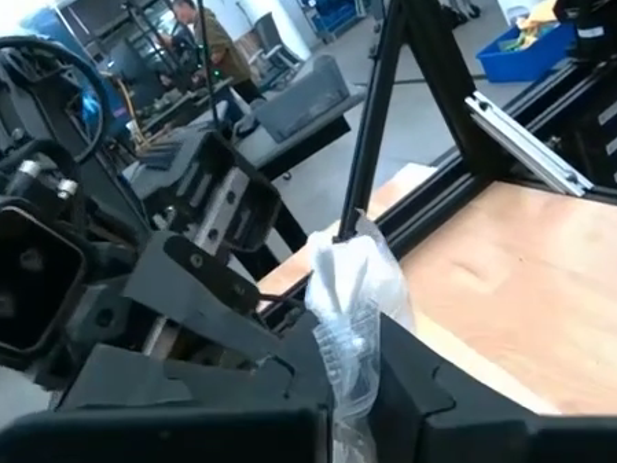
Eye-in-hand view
**Question:** Between the surface at 444,403 and the surface at 568,382, how far is it? Reply in plain English.
**Answer:** 28.6 centimeters or so.

**Question:** Which lies at a shorter distance from the camera: the surface at 81,213 or the surface at 6,183? Reply in plain English.
**Answer:** The surface at 6,183 is nearer.

**Question:** How far into the scene is the surface at 125,51, counting from the camera? Reply in plain English.
**Answer:** About 360.8 centimeters.

**Question:** How far away from the viewer does the surface at 109,18 sit? Reply in plain English.
**Answer:** It's 407.7 centimeters away.

**Question:** the surface at 355,429 further than 4 centimeters from cam
Answer yes or no.
**Answer:** Yes

**Question:** Could you work out the distance between the surface at 125,51 and the surface at 81,213? Reply in plain English.
**Answer:** I get 397.1 centimeters.

